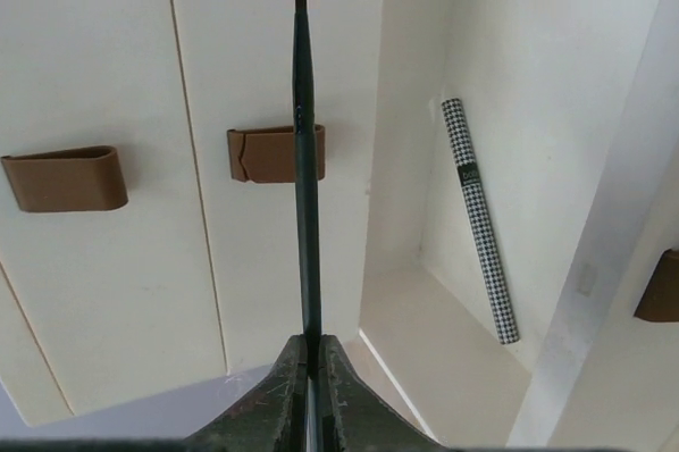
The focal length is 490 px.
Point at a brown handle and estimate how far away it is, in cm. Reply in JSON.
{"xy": [66, 181], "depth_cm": 16.5}
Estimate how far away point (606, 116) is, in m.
0.180
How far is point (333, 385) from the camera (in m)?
0.101
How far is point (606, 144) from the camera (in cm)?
18.3
